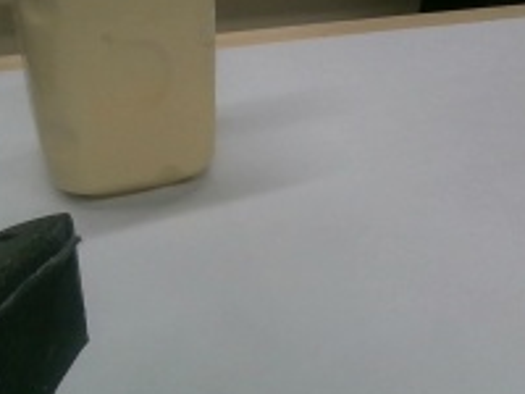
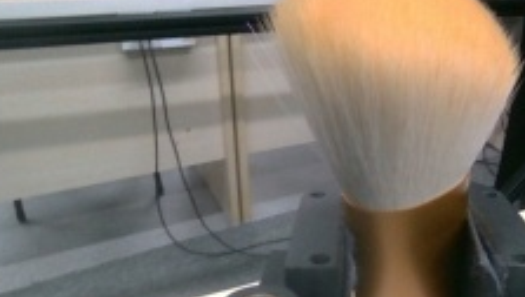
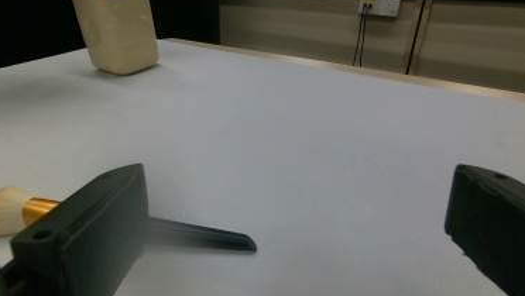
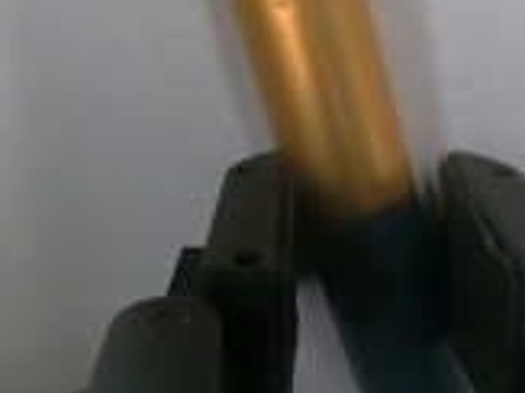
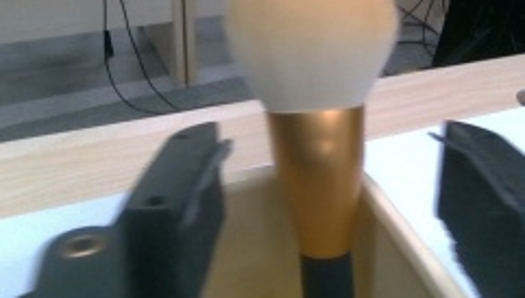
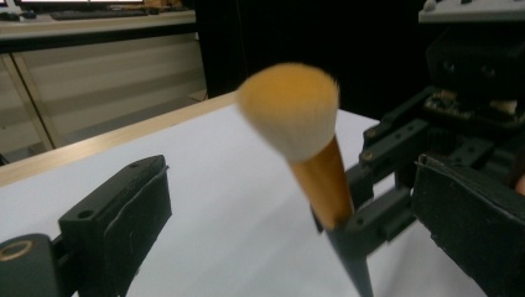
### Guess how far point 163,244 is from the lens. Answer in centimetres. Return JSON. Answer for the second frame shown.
{"result_cm": 159.7}

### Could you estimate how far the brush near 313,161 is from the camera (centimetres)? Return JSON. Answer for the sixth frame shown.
{"result_cm": 10.1}

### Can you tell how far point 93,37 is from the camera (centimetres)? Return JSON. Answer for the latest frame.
{"result_cm": 96.3}

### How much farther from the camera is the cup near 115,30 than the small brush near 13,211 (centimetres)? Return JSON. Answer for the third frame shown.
{"result_cm": 22.6}

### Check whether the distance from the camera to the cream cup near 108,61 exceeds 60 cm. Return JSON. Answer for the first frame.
{"result": false}

